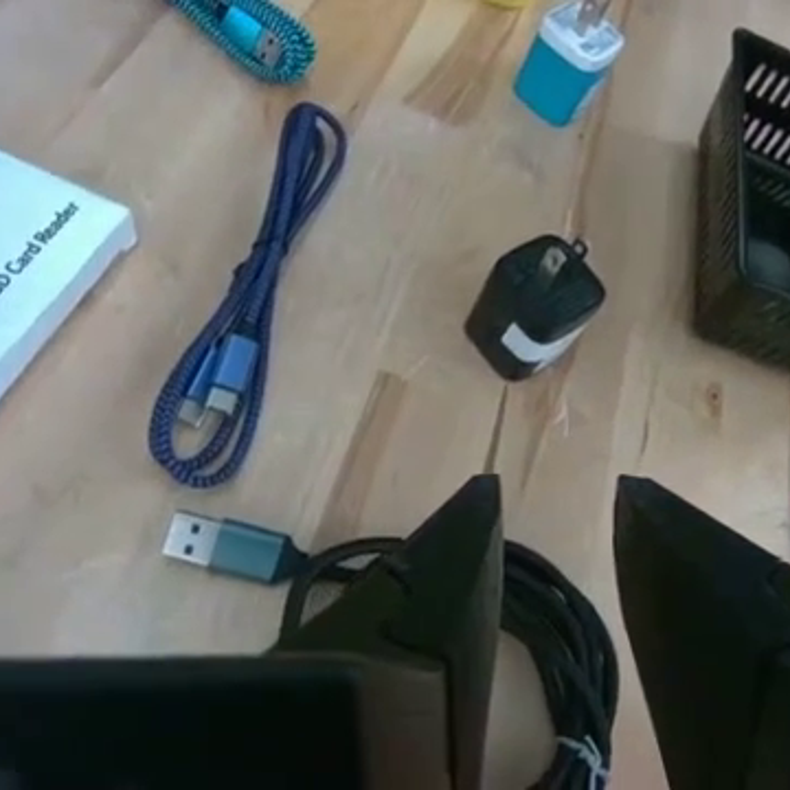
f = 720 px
<question>Suppose the image is cut in two down the middle and only the left piece is saved. Is the blue-white plug in the saved piece?</question>
<answer>no</answer>
<question>If you read the photo like a line of Hebrew text, does the blue-white plug come before or after the middle?</question>
<answer>before</answer>
